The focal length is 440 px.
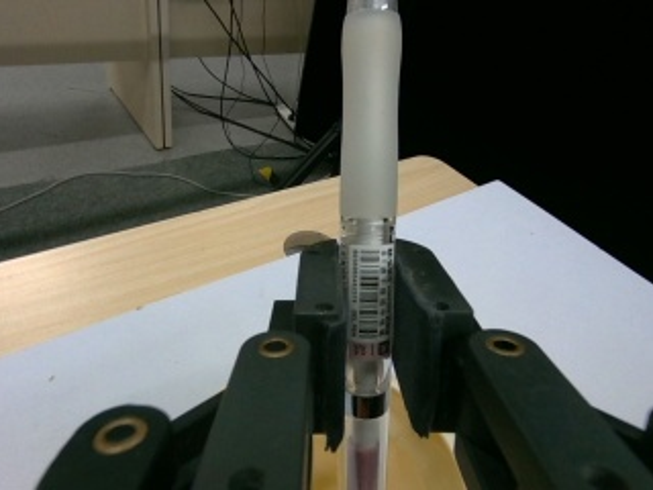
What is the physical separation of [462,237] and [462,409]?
345 mm

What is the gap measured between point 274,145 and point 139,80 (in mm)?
553

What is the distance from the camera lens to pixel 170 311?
283 millimetres

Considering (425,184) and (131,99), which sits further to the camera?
(131,99)

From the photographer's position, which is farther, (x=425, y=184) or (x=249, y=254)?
(x=425, y=184)

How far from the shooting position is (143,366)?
0.250 metres

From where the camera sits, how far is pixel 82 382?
0.774 feet

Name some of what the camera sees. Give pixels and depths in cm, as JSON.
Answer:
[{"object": "frosted grip", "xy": [368, 192], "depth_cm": 9.2}]

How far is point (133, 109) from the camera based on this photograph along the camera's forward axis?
173.2cm

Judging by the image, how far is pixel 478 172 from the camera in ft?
3.394

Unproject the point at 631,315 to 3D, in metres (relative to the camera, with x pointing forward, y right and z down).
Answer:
(0.363, 0.252, 0.058)

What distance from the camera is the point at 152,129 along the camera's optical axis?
5.379ft

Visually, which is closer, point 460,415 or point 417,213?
point 460,415

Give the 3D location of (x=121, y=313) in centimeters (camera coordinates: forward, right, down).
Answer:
(29.9, -13.9, 4.6)

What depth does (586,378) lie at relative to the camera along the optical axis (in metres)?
0.304

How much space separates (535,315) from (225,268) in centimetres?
24.5

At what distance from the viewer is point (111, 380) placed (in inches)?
9.46

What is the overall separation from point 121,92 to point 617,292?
1.916 m
